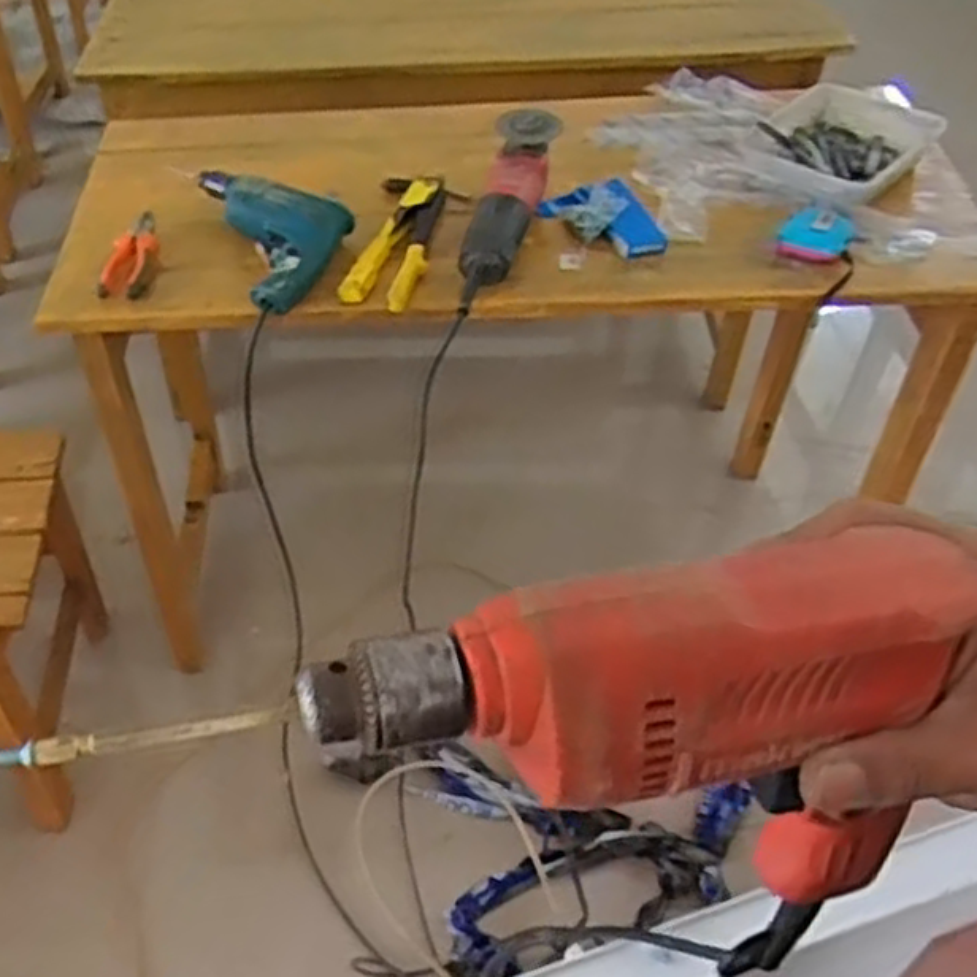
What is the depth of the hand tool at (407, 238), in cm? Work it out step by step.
Edge pixels: (436, 176), (361, 304)
True span parallel to the image plane ≈ 17.3 cm
Apparent span = sqrt((436 - 361)^2 + (304 - 176)^2) = 148 px
Focal length ≈ 1030 px
Distance from the camera = focal length * true span / apparent span = 1030 * 17.3 / 148 = 120.4 cm
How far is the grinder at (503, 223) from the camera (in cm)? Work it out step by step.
Edge pixels: (529, 108), (468, 313)
True span parallel to the image plane ≈ 24.4 cm
Apparent span = sqrt((529 - 468)^2 + (313 - 108)^2) = 214 px
Distance from the camera = focal length * true span / apparent span = 1030 * 24.4 / 214 = 117.4 cm
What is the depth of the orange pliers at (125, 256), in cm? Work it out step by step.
Edge pixels: (149, 211), (112, 297)
True span parallel to the image plane ≈ 11.0 cm
Apparent span = sqrt((149 - 112)^2 + (297 - 211)^2) = 94 px
Distance from the camera = focal length * true span / apparent span = 1030 * 11.0 / 94 = 120.5 cm
